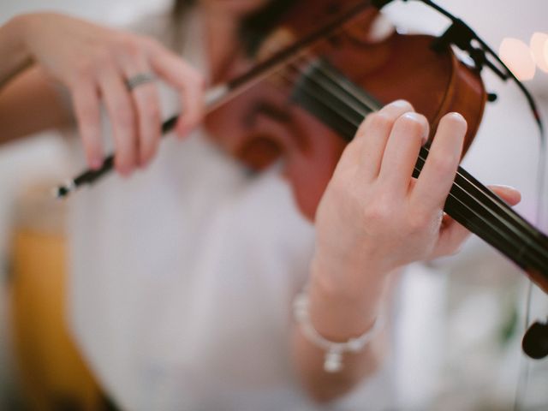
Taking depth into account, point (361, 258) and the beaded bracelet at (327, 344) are 0.111 meters apart.
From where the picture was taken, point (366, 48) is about 0.361 meters away.
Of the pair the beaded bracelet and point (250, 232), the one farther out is point (250, 232).
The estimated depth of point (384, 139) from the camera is 0.220 meters.
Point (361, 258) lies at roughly 0.246 meters from the camera.
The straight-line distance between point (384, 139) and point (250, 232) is 0.278 meters.
